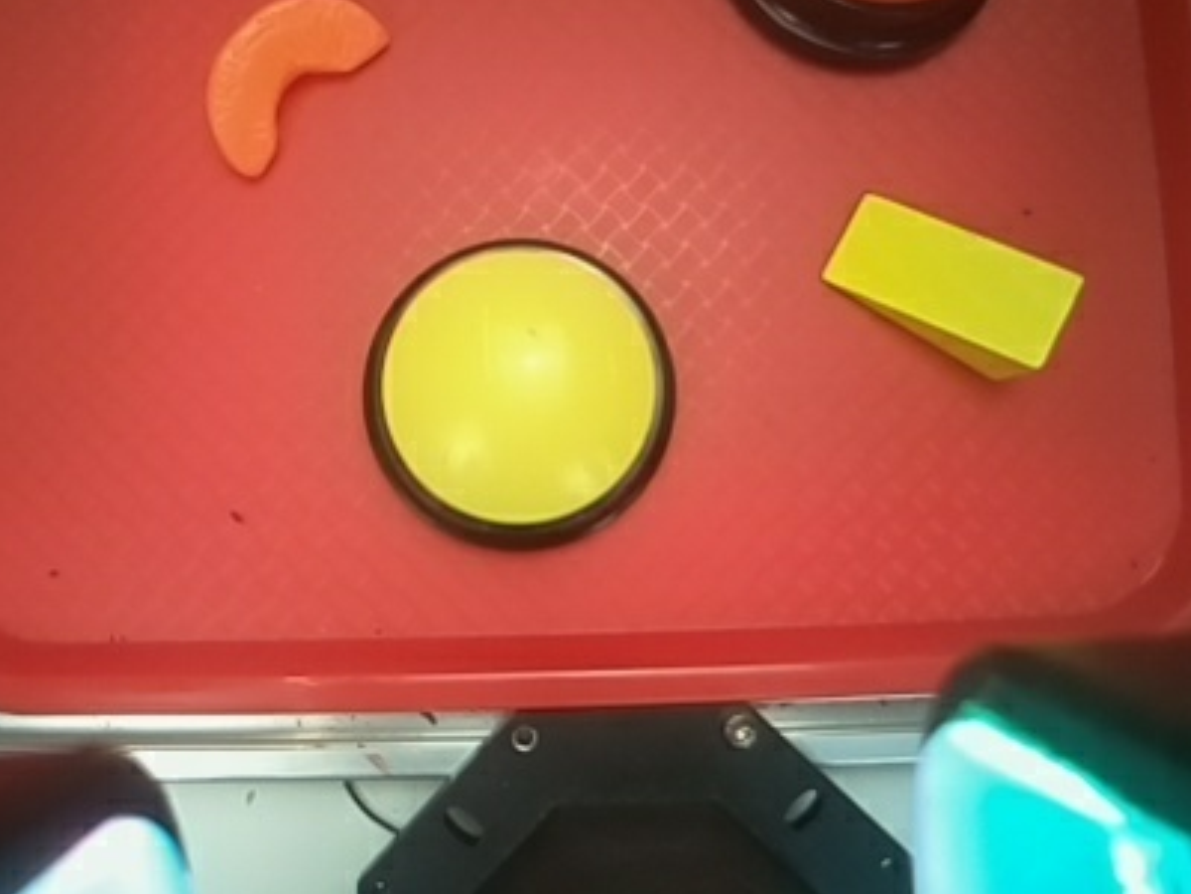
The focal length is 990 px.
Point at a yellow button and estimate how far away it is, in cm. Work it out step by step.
Pixel: (519, 397)
Opposite edges: (415, 499), (628, 286)
Size in pixels = √((628 − 415)² + (499 − 286)²) = 301 px
Actual size ≈ 8.0 cm
Distance from the camera = focal length × actual size ÷ size in pixels = 990 × 8.0 ÷ 301 = 26.3 cm
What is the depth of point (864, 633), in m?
0.285
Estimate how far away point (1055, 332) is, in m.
0.267
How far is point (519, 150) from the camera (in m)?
0.294
